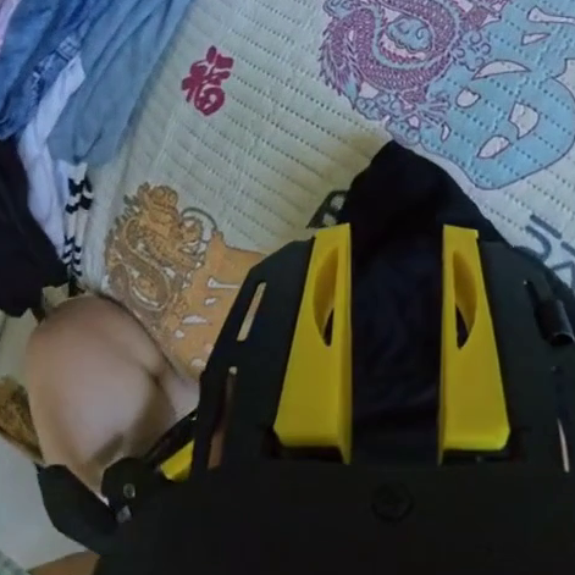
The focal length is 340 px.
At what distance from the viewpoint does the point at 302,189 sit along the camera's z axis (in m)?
0.22

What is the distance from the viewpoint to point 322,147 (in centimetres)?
20.5

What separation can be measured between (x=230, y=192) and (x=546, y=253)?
21.8cm

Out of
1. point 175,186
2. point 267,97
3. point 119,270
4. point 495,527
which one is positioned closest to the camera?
point 495,527

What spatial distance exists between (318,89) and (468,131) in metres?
0.10

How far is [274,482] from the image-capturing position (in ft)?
0.18

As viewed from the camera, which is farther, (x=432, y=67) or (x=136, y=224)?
(x=136, y=224)

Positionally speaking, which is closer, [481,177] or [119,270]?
[481,177]

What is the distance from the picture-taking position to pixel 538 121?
0.461 feet

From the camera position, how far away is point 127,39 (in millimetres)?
218

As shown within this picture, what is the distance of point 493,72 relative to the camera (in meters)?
0.14

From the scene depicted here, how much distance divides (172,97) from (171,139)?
0.111 feet

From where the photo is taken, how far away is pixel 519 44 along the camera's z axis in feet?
0.43

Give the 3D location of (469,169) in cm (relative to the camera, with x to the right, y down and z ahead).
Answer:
(10.3, -6.8, 16.9)

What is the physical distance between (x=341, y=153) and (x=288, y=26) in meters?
0.10

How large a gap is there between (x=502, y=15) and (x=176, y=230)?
0.924 ft

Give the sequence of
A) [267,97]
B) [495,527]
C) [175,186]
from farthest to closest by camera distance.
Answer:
[175,186]
[267,97]
[495,527]

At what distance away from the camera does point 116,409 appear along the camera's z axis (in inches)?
12.02

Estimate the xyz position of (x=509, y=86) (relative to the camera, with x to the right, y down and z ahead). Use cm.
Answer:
(12.0, -11.4, 14.2)

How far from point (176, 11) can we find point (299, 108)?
137mm

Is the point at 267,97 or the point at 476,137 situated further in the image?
the point at 267,97

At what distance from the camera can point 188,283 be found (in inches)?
11.55

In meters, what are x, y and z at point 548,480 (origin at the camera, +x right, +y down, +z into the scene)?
(0.040, 0.035, 0.042)
